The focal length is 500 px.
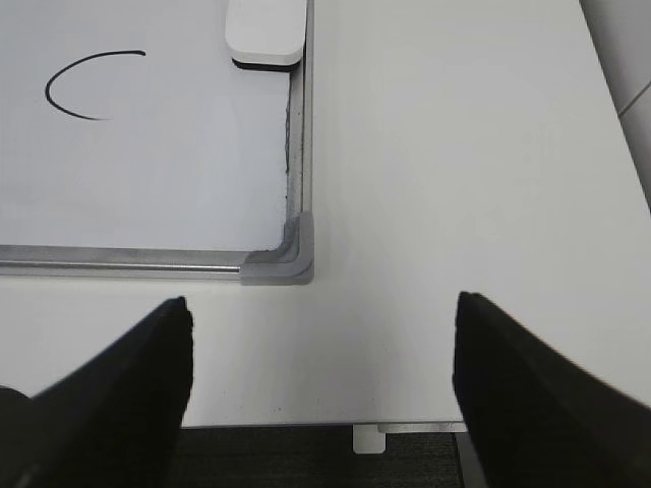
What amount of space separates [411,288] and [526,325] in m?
0.08

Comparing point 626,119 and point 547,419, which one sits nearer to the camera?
point 547,419

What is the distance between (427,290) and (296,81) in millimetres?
191

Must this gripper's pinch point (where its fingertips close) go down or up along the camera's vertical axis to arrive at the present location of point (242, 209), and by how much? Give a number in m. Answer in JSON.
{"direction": "up", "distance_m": 0.036}

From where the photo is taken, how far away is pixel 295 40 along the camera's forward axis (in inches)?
15.37

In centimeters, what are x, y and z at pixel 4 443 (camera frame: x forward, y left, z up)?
(6.5, 4.2, -2.8)

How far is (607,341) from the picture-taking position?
33.0cm

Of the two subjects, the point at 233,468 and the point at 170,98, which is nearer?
the point at 170,98

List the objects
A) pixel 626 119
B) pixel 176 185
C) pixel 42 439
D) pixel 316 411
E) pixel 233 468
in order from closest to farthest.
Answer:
pixel 42 439 < pixel 316 411 < pixel 176 185 < pixel 626 119 < pixel 233 468

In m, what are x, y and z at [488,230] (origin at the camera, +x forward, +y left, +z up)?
(0.361, -0.116, -0.004)

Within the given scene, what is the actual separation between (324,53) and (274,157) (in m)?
0.12

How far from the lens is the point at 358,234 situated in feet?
1.15

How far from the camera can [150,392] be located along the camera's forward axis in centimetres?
9.2

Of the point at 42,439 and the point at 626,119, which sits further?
the point at 626,119

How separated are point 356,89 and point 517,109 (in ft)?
0.44

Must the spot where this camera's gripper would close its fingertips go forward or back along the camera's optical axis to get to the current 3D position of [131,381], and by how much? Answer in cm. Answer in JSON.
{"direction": "back", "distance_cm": 3.7}

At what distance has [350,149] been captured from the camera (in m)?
0.38

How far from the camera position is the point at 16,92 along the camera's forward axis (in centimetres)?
37.4

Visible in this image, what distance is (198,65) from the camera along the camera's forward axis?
400mm

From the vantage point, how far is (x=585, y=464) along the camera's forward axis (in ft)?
0.22

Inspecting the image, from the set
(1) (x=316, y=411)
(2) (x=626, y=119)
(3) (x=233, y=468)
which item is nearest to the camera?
(1) (x=316, y=411)

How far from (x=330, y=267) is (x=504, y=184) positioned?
0.15 metres

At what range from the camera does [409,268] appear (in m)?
0.34

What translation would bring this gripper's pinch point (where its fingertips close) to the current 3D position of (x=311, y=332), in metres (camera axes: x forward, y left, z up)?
(0.197, 0.009, -0.043)

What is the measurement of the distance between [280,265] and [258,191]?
0.209 ft

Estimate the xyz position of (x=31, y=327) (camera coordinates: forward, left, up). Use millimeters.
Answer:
(306, 180, -62)

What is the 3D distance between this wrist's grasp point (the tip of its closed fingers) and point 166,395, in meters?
0.04
